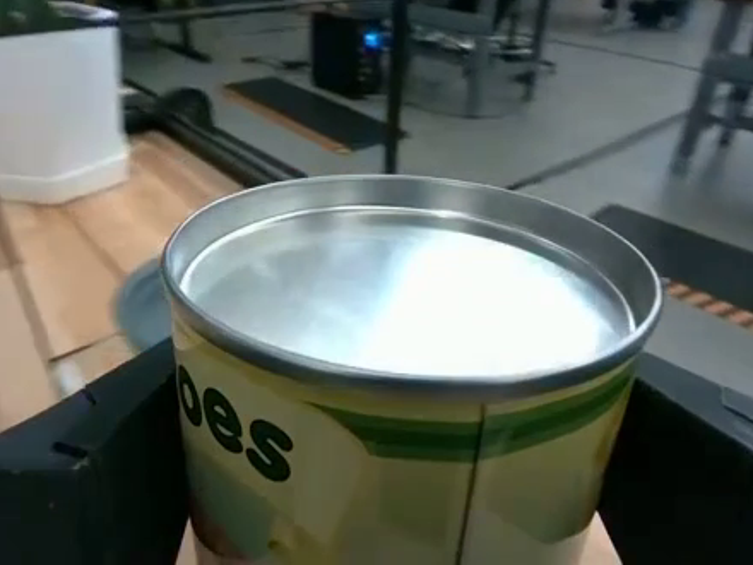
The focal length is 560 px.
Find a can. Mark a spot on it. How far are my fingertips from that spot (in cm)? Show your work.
Where the fingertips would meet: pixel (399, 353), depth ~ 10.9 cm
Can: pixel (411, 403), depth ~ 5.8 cm
Ahead = object depth - fingertip depth = 5.8 - 10.9 = -5.1 cm
Right of the fingertips ~ -0.4 cm
Down from the fingertips ~ -0.3 cm
Total distance = sqrt(ahead**2 + right**2 + down**2) = sqrt((-5.1)**2 + (-0.4)**2 + (-0.3)**2) = 5.1 cm
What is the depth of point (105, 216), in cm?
48.9
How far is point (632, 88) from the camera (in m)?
3.348
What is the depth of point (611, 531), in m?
0.087
